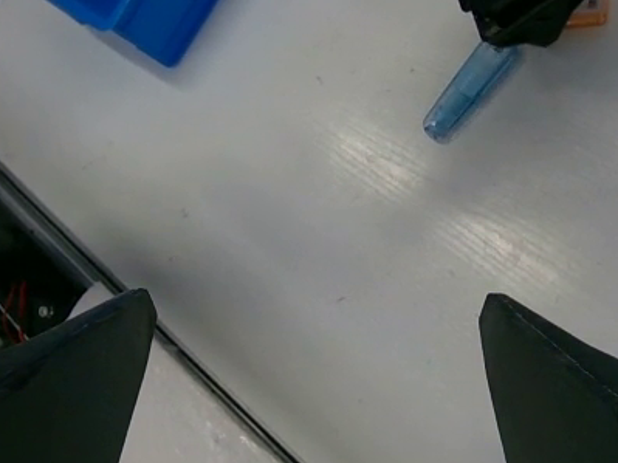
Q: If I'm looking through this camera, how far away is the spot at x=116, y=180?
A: 568 mm
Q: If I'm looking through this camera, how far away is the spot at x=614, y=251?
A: 368 mm
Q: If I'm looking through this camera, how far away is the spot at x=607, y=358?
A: 98 mm
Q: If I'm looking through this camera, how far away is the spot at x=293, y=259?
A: 469 mm
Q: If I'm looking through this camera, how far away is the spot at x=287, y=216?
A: 479 mm
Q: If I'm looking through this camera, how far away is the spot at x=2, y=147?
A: 650 mm
